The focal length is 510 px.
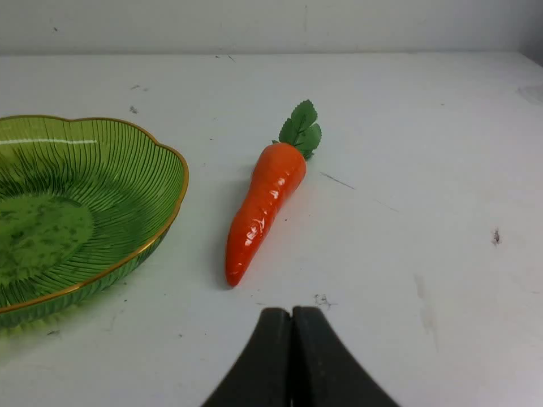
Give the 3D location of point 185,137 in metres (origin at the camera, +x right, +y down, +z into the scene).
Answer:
(-0.088, -0.067, 0.526)

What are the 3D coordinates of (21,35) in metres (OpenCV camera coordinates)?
(-0.327, -0.220, 0.681)

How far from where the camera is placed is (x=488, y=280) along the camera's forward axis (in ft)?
1.144

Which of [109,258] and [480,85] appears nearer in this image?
[109,258]

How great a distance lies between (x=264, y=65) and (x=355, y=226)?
0.376 m

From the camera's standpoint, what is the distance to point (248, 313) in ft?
1.078

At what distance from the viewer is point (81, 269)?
1.170ft

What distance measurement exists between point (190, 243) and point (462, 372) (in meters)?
0.207

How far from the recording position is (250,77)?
0.666m

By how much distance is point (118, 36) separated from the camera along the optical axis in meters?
0.695

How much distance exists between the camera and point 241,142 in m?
0.519

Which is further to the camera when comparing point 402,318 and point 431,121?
point 431,121

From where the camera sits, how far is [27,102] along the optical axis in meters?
0.570

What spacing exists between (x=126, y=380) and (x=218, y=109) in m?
0.362

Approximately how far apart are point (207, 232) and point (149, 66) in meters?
0.378

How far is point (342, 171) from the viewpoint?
47.6cm

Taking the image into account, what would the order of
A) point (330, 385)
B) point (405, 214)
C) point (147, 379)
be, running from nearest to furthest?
1. point (330, 385)
2. point (147, 379)
3. point (405, 214)

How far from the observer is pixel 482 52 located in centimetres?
74.0

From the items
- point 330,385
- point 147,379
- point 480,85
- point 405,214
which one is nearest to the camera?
point 330,385

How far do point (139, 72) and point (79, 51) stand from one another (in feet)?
0.330

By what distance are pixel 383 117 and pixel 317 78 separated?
13.8cm

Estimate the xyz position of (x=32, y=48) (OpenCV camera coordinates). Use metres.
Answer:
(-0.320, -0.207, 0.696)
